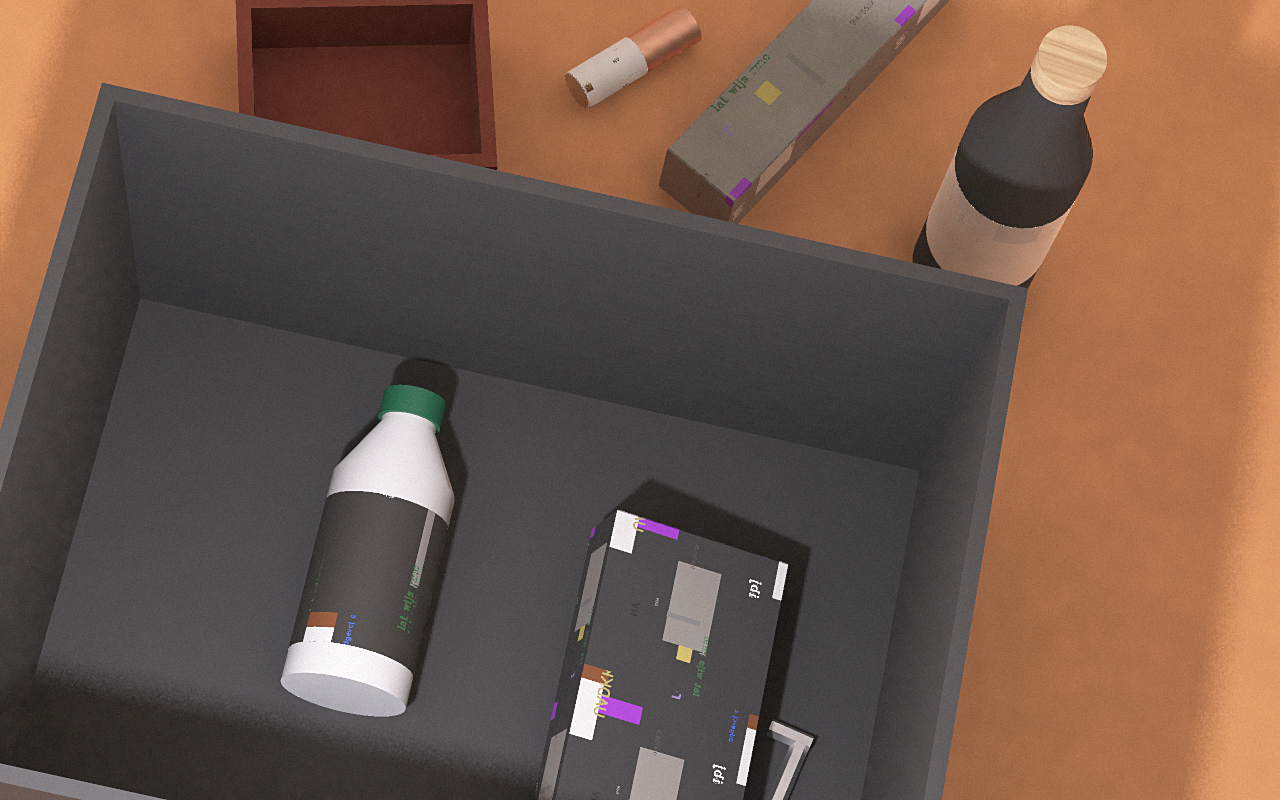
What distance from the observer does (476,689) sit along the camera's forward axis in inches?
59.12

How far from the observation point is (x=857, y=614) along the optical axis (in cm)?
153.2

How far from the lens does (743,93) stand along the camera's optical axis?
1.578 meters

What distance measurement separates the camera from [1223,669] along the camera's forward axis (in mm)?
1543

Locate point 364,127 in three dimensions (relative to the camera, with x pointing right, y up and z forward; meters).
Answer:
(-0.137, 0.135, 1.598)

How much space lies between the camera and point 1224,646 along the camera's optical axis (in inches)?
60.91

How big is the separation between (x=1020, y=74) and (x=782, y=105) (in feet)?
0.473

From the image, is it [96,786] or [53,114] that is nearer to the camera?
[96,786]

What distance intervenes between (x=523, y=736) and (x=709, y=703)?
92mm

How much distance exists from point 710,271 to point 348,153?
0.165 metres

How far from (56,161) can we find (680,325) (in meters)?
0.339

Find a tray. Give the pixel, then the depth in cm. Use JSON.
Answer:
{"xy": [373, 72], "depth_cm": 160.9}

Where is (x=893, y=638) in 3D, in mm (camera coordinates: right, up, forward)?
(119, -112, 1513)

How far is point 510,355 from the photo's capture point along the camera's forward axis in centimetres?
152.8

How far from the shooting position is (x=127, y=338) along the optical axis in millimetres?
1542

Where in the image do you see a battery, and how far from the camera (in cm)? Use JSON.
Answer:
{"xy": [633, 57], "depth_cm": 160.6}

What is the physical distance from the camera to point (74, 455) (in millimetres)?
1458

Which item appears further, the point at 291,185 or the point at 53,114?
the point at 53,114

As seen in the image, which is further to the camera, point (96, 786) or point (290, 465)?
point (290, 465)
